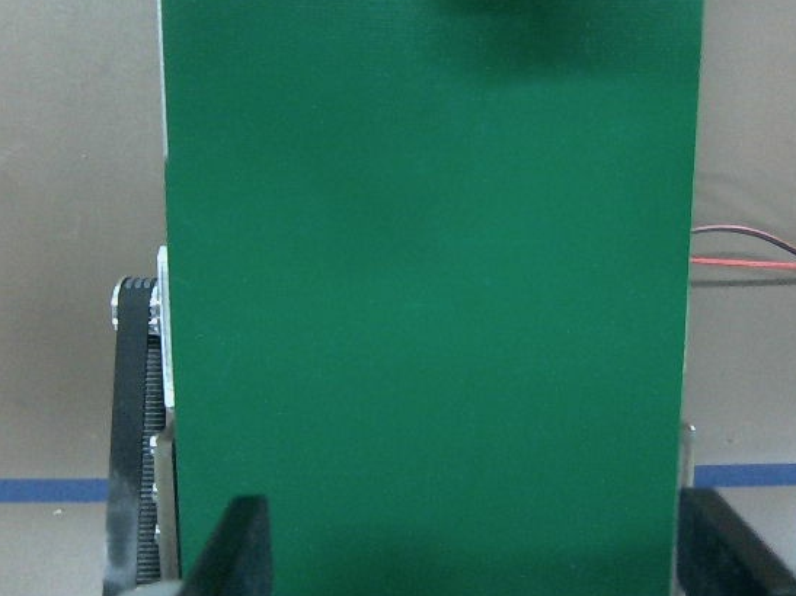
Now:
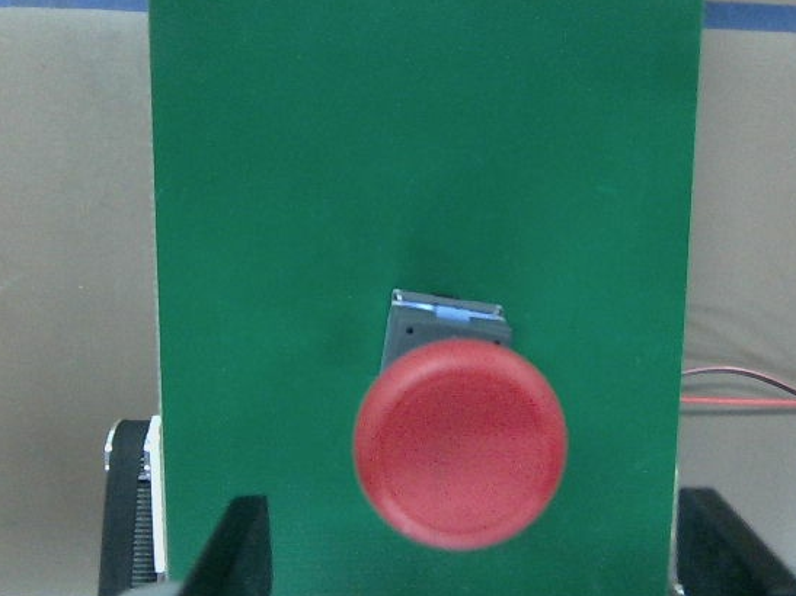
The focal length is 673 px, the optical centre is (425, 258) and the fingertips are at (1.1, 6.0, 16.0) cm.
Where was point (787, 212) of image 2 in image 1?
[793, 78]
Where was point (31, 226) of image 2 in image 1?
[31, 93]
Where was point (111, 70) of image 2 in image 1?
out of view
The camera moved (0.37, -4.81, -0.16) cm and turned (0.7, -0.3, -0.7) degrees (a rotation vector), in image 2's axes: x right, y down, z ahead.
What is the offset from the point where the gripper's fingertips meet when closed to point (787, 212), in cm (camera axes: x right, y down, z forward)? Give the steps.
Same point in image 1: (793, 78)
Lens distortion: small
Without the rotation = (793, 78) rotated by (-0.7, 0.3, 0.7) degrees = (799, 91)
Disparity in y = 91 - 212 = -121 px
Pixels from centre = 91 - 258 = -167 px
Depth = (focal length * move down - pixels from centre * move ahead) / disparity = (673 * (-4.81) - (-167) * (-0.16)) / (-121) = (-3237.13 - 26.72) / (-121) = -3263.85 / (-121) = 27.0 cm
Right of the camera = (x - centre x) * depth / focal length = (787 - 425) * 27.0 / 673 = 14.5 cm
Down from the camera = (y - centre y) * depth / focal length = (212 - 258) * 27.0 / 673 = -1.8 cm
Offset = (right, down, depth) - fingertips = (14.5, -1.8, 27.0) - (1.1, 6.0, 16.0) = (13.4, -7.8, 11.0) cm
Would the fingertips close on that exact spot? no
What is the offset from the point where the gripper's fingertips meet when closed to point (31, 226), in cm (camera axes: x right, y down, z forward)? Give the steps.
Same point in image 1: (31, 93)
Lens distortion: small
Without the rotation = (31, 93) rotated by (-0.7, 0.3, 0.7) degrees = (39, 97)
Disparity in y = 97 - 226 = -129 px
Pixels from centre = 97 - 258 = -161 px
Depth = (focal length * move down - pixels from centre * move ahead) / disparity = (673 * (-4.81) - (-161) * (-0.16)) / (-129) = (-3237.13 - 25.76) / (-129) = -3262.89 / (-129) = 25.3 cm
Right of the camera = (x - centre x) * depth / focal length = (31 - 425) * 25.3 / 673 = -14.8 cm
Down from the camera = (y - centre y) * depth / focal length = (226 - 258) * 25.3 / 673 = -1.2 cm
Offset = (right, down, depth) - fingertips = (-14.8, -1.2, 25.3) - (1.1, 6.0, 16.0) = (-15.9, -7.2, 9.3) cm
Would the fingertips close on that exact spot? no
